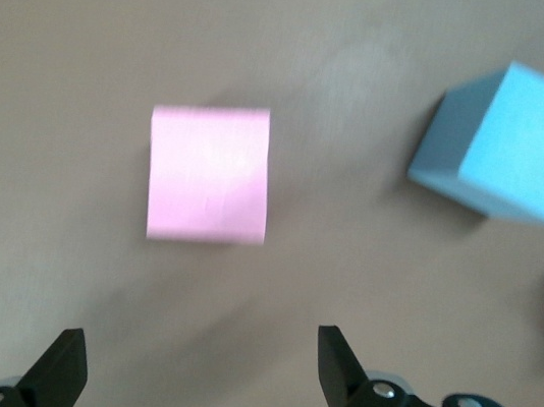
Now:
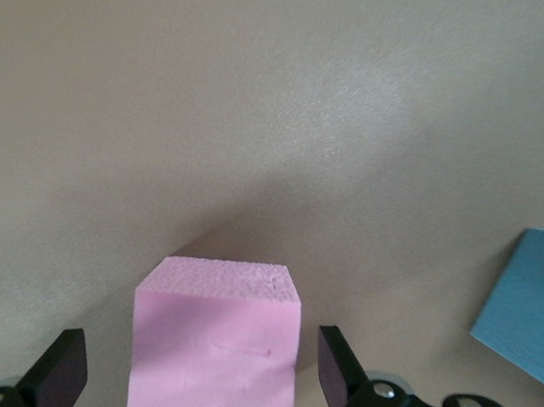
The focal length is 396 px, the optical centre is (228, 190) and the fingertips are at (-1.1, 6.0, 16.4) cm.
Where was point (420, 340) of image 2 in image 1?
[368, 184]
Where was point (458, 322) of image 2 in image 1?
[397, 167]
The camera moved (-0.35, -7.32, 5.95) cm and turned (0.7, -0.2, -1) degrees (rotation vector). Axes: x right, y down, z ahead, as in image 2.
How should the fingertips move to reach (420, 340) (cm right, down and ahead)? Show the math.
In image 1: (368, 184)
Lens distortion: small
Corrected for the turn = (368, 184) rotated by (-0.7, 0.2, 1) degrees = (370, 191)
Shift in y = 191 - 340 = -149 px
Pixels from centre = 191 - 190 = 1 px
Depth = (focal length * move down - pixels from centre * move ahead) / shift = (396 * (-7.32) - 1 * 5.95) / (-149) = (-2898.72 - 5.95) / (-149) = -2904.67 / (-149) = 19.5 cm
Right of the camera ≈ 9.6 cm
Down from the camera ≈ 7.5 cm
From the fingertips = (right, down, depth) - fingertips = (9.6, 7.5, 19.5) - (-1.1, 6.0, 16.4) = (10.7, 1.5, 3.1) cm
If I closed now, would that point be between the fingertips? no
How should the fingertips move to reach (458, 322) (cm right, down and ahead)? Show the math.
In image 1: (397, 167)
Lens distortion: small
Corrected for the turn = (397, 167) rotated by (-0.7, 0.2, 1) degrees = (399, 175)
Shift in y = 175 - 322 = -147 px
Pixels from centre = 175 - 190 = -15 px
Depth = (focal length * move down - pixels from centre * move ahead) / shift = (396 * (-7.32) - (-15) * 5.95) / (-147) = (-2898.72 - (-89.25)) / (-147) = -2809.47 / (-147) = 19.1 cm
Right of the camera ≈ 11.3 cm
Down from the camera ≈ 6.4 cm
From the fingertips = (right, down, depth) - fingertips = (11.3, 6.4, 19.1) - (-1.1, 6.0, 16.4) = (12.4, 0.4, 2.7) cm
If I closed now, would that point be between the fingertips? no
